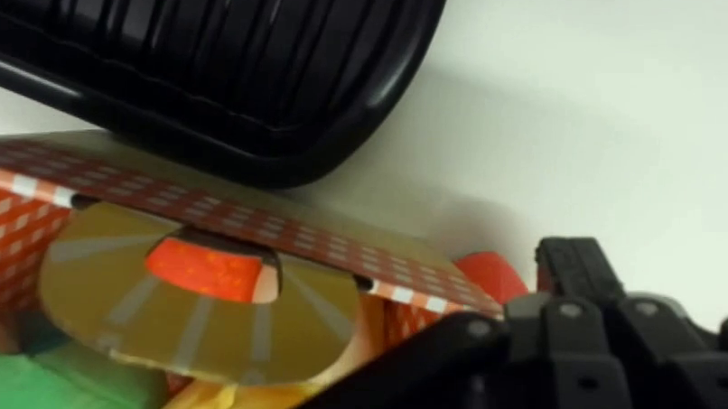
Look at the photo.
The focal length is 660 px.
1. Which one's further back, the spot at pixel [81, 380] or the spot at pixel [585, 131]?
spot at pixel [585, 131]
2. What is the distance between the camera and the spot at pixel [434, 79] (cm)? Number only.
26.5
3. Depth of the spot at pixel [498, 255] from the viewer (cm)? Number only.
27.5
4. Is the spot at pixel [626, 358] less than 5.4 cm out from the lens?
no
5. Give me the range from the camera to the spot at pixel [546, 54]. (Unit: cm) Number only.
25.7
6. Can you tell how far the spot at pixel [446, 237] is from the camera (cm)? Number only.
29.2
7. distance from the spot at pixel [585, 131] to the spot at pixel [626, 358] (cm)? Number only.
17.0
